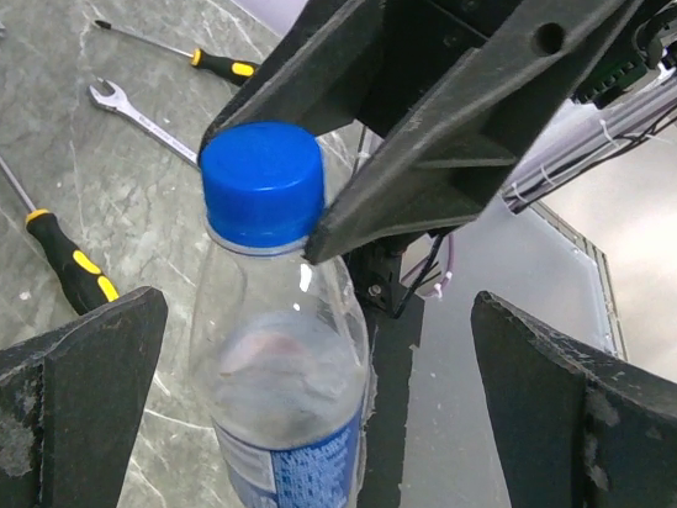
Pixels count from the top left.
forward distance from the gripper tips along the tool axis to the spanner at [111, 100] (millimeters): 316
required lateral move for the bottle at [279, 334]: left
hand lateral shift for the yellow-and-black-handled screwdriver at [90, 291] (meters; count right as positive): -0.16
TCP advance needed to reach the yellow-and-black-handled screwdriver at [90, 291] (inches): 5
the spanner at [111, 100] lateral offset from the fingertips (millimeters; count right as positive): -202
